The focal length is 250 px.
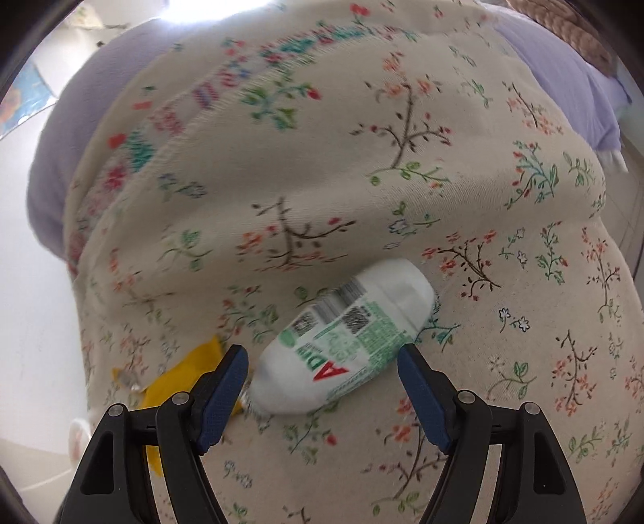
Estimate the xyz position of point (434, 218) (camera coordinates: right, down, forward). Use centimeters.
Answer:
(5.0, -3.0, 10.2)

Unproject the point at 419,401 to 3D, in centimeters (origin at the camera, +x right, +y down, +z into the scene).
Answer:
(3.7, 4.6, 8.3)

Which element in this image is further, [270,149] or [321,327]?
[321,327]

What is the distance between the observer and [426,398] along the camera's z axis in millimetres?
77

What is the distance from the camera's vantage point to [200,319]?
0.524 feet

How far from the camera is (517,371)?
0.106 metres

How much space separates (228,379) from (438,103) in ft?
0.545

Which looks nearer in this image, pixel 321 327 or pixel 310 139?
pixel 310 139

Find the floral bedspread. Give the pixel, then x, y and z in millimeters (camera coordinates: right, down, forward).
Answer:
(403,181), at (35, -44, 99)

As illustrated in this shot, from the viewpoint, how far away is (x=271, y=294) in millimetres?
152

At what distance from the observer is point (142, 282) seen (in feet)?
0.400

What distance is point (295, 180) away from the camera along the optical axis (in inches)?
4.07

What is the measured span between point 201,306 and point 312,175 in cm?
11.3

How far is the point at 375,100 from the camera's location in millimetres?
91

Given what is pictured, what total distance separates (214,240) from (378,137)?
0.093m

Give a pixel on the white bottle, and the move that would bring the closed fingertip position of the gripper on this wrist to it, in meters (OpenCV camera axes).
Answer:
(346, 335), offset (0.010, -0.011, -0.007)

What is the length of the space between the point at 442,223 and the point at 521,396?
111 mm

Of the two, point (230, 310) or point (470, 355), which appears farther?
point (230, 310)

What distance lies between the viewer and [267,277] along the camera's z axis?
13.7cm
